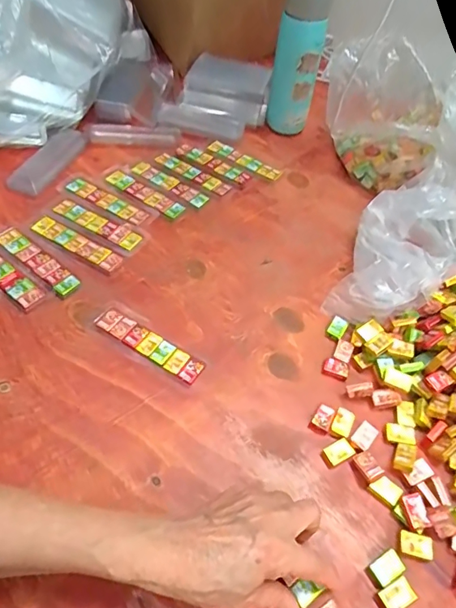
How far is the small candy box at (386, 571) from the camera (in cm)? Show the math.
Opposite edges: (373, 578), (400, 558)
Actual size: about 2.7 cm
Apparent size = sqrt((400 - 373)^2 + (578 - 558)^2) = 34 px
Focal length: about 450 px
Depth = focal length * actual size / apparent size = 450 * 2.7 / 34 = 35.7 cm
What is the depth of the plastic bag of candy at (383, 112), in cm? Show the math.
Opposite edges: (377, 32), (377, 192)
Actual size: about 21.5 cm
Apparent size = 192 - 32 = 160 px
Depth = focal length * actual size / apparent size = 450 * 21.5 / 160 = 60.5 cm
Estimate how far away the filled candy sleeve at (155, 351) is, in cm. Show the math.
Opposite edges: (100, 315), (198, 376)
Actual size: about 11.7 cm
Apparent size = sqrt((198 - 100)^2 + (376 - 315)^2) = 115 px
Depth = focal length * actual size / apparent size = 450 * 11.7 / 115 = 45.8 cm
